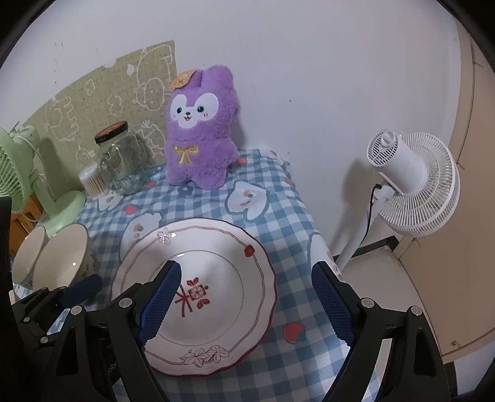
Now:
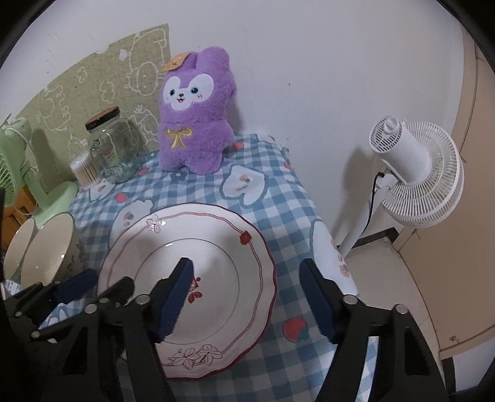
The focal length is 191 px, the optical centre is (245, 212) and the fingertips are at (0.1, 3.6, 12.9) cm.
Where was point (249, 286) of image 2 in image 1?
[252, 294]
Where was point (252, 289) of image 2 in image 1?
[255, 296]
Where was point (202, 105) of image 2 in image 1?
[208, 123]
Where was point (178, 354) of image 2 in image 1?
[189, 354]
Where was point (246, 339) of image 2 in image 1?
[250, 340]
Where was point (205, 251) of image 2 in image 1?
[212, 262]
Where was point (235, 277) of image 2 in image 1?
[239, 285]
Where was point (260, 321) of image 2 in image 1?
[262, 325]
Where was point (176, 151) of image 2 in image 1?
[183, 167]
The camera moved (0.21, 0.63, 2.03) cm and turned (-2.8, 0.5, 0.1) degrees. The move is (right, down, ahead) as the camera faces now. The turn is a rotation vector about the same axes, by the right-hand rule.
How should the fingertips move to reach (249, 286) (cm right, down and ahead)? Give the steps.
Match in image 1: (252, 294)
Lens distortion: small
With the camera's turn undone = (252, 294) rotated by (2.8, -0.5, -0.1) degrees = (250, 283)
Shift in y = 283 − 286 = -3 px, too small to triangulate
Depth ≈ 15.3 cm
Right of the camera ≈ 0.3 cm
Down from the camera ≈ 6.2 cm
Offset = (right, down, depth) − fingertips = (0.3, 6.2, 15.3) − (0.1, 3.6, 12.9) = (0.2, 2.6, 2.4) cm
Between the fingers? no
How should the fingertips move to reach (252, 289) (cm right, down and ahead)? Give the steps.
Match in image 1: (255, 296)
Lens distortion: small
With the camera's turn undone = (255, 296) rotated by (2.8, -0.5, -0.1) degrees = (253, 285)
Shift in y = 285 − 289 = -4 px, too small to triangulate
Depth ≈ 14.8 cm
Right of the camera ≈ 0.6 cm
Down from the camera ≈ 6.3 cm
Offset = (right, down, depth) − fingertips = (0.6, 6.3, 14.8) − (0.1, 3.6, 12.9) = (0.5, 2.7, 1.9) cm
Between the fingers? no
